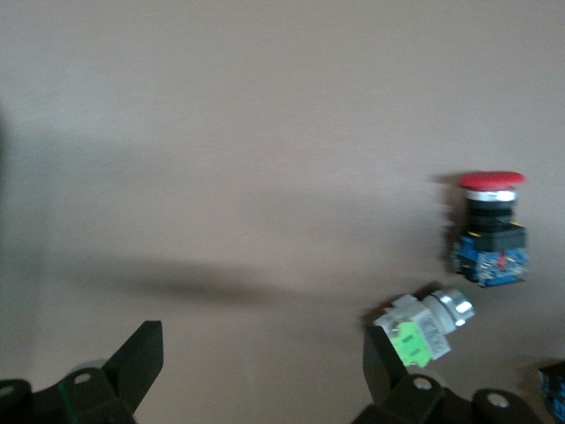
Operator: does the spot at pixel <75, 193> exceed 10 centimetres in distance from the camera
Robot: Yes
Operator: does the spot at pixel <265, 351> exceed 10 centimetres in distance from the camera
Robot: Yes
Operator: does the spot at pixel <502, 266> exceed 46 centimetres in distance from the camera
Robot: No
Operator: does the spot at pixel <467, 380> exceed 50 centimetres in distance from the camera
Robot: No
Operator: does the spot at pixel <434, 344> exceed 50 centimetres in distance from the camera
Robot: No
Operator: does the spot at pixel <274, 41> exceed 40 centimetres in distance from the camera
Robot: No
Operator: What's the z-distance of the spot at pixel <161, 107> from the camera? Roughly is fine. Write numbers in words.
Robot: Twenty-one centimetres
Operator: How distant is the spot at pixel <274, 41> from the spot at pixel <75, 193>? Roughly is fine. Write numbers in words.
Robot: Sixteen centimetres
